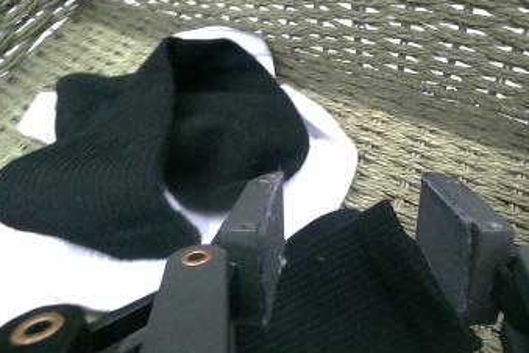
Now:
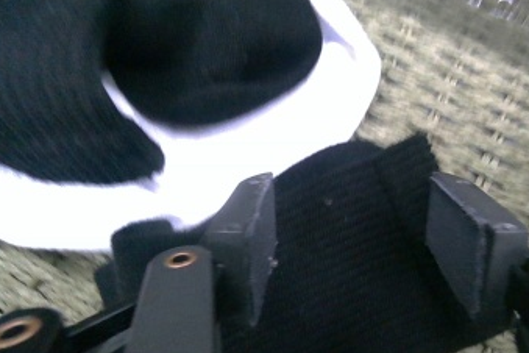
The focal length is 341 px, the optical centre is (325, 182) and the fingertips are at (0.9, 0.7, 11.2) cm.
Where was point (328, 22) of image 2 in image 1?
[314, 125]
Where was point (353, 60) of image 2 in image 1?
[336, 147]
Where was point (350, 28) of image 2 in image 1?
[331, 127]
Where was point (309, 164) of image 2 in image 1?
[306, 232]
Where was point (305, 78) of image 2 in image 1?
[300, 167]
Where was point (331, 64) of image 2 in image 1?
[319, 154]
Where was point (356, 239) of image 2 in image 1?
[346, 286]
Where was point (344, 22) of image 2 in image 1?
[326, 123]
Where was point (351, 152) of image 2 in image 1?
[338, 219]
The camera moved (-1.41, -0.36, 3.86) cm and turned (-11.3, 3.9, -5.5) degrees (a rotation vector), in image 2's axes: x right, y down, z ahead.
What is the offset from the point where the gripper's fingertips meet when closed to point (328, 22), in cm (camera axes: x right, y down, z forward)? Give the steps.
In image 1: (314, 125)
Lens distortion: small
With the camera's turn undone = (314, 125) rotated by (11.3, -3.9, 5.5) degrees = (299, 50)
Shift in x = 299 - 328 = -29 px
Pixels from centre = 299 - 325 = -26 px
Depth = (focal length * move right - pixels from centre * move ahead) / shift = (341 * (-1.41) - (-26) * 3.86) / (-29) = (-480.81 - (-100.36)) / (-29) = -380.45 / (-29) = 13.1 cm
Right of the camera = (x - centre x) * depth / focal length = (328 - 325) * 13.1 / 341 = 0.1 cm
Down from the camera = (y - centre y) * depth / focal length = (22 - 182) * 13.1 / 341 = -6.1 cm
Offset = (right, down, depth) - fingertips = (0.1, -6.1, 13.1) - (0.9, 0.7, 11.2) = (-0.8, -6.8, 1.9) cm
If I closed now, would that point be between the fingertips? no
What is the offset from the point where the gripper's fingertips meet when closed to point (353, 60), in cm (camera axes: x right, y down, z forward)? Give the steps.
In image 1: (336, 147)
Lens distortion: small
With the camera's turn undone = (336, 147) rotated by (11.3, -3.9, 5.5) degrees = (319, 77)
Shift in x = 319 - 353 = -34 px
Pixels from centre = 319 - 325 = -6 px
Depth = (focal length * move right - pixels from centre * move ahead) / shift = (341 * (-1.41) - (-6) * 3.86) / (-34) = (-480.81 - (-23.16)) / (-34) = -457.65 / (-34) = 13.5 cm
Right of the camera = (x - centre x) * depth / focal length = (353 - 325) * 13.5 / 341 = 1.1 cm
Down from the camera = (y - centre y) * depth / focal length = (60 - 182) * 13.5 / 341 = -4.8 cm
Offset = (right, down, depth) - fingertips = (1.1, -4.8, 13.5) - (0.9, 0.7, 11.2) = (0.2, -5.5, 2.3) cm
If I closed now, would that point be between the fingertips? no
